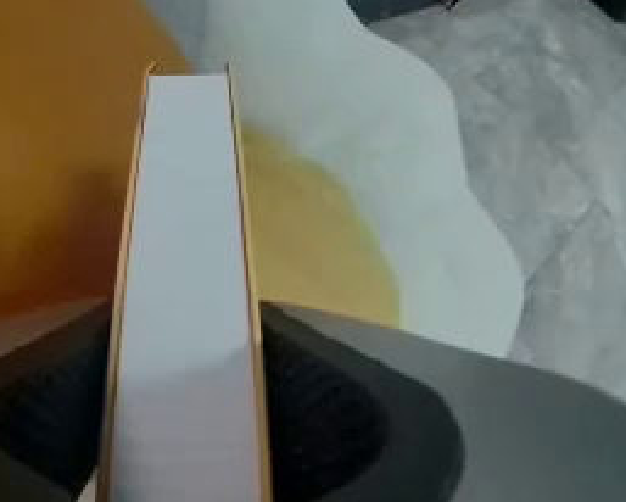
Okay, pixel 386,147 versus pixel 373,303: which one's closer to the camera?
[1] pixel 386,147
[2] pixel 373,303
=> [2]
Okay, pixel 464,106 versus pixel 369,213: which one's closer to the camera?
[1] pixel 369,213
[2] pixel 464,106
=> [1]
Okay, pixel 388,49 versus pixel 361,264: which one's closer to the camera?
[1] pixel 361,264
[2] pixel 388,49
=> [1]
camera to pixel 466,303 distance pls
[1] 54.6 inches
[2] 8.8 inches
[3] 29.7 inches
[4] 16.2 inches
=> [4]
